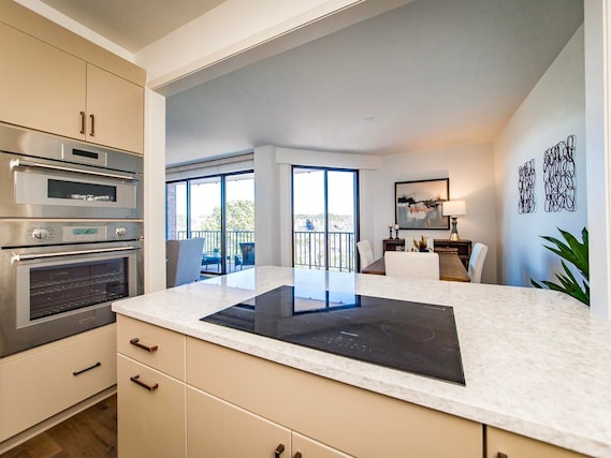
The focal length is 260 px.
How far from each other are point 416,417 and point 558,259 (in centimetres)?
241

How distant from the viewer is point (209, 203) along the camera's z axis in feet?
18.9

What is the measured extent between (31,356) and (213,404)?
123 cm

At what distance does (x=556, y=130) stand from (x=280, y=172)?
349 cm

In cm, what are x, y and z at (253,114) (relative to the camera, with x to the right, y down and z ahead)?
(-61, -137, 312)

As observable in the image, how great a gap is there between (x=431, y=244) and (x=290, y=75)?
3.69 metres

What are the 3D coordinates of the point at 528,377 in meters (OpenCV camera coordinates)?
(0.46, 0.30, 0.53)

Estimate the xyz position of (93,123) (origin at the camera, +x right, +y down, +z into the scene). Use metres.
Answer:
(-1.25, -0.62, 1.56)

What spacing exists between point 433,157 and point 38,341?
207 inches

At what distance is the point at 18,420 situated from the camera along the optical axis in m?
1.29

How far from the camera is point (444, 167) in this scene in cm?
458

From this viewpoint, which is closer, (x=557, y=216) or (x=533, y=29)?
(x=533, y=29)

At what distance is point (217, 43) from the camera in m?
1.49

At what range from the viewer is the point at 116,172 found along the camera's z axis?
1662mm

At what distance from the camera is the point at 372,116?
3184mm

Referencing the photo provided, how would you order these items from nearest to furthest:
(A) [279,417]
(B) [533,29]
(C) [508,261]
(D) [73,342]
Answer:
1. (A) [279,417]
2. (D) [73,342]
3. (B) [533,29]
4. (C) [508,261]

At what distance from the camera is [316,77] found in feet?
7.57

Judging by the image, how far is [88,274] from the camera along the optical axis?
1549mm

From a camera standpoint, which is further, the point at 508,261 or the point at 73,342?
the point at 508,261

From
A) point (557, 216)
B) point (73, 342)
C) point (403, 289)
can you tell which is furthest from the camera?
point (557, 216)

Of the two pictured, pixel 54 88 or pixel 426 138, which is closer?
pixel 54 88

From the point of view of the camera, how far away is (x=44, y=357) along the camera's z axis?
1.38 meters

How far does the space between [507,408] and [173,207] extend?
6.91 m
